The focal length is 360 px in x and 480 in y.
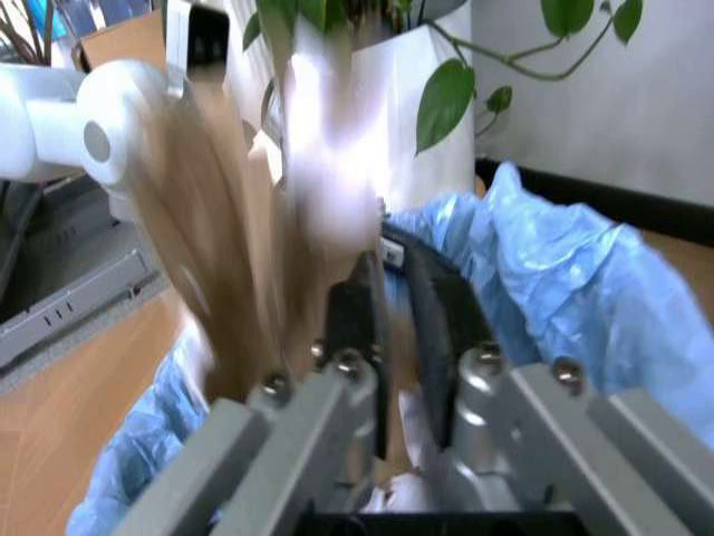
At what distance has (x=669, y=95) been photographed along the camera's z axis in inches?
26.05

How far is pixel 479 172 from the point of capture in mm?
1059

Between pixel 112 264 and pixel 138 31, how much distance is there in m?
0.526

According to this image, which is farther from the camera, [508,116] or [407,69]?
[508,116]

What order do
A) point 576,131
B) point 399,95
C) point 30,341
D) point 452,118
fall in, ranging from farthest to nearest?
point 30,341
point 576,131
point 399,95
point 452,118

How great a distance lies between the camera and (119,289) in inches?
45.68

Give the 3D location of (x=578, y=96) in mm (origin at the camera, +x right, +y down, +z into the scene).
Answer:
(493, -286, 786)

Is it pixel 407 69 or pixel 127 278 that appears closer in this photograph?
pixel 407 69

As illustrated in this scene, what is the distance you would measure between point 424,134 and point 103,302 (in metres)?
1.143

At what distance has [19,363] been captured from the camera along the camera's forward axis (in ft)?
3.515

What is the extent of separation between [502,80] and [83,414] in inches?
47.22

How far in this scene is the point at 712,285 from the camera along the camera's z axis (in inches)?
25.24

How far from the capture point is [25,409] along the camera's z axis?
0.942 m

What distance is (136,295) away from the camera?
1.186 metres

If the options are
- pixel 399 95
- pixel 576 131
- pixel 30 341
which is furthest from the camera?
pixel 30 341

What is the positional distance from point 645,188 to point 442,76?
57.5 centimetres

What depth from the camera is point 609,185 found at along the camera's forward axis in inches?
31.65

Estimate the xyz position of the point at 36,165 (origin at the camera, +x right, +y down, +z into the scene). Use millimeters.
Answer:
(-298, -73, 333)

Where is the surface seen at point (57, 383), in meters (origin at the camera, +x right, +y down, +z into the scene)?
(-0.817, 0.234, 0.978)

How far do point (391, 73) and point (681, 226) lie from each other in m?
0.638

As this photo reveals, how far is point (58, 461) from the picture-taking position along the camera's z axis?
78.2cm

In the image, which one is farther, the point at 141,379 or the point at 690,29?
the point at 141,379
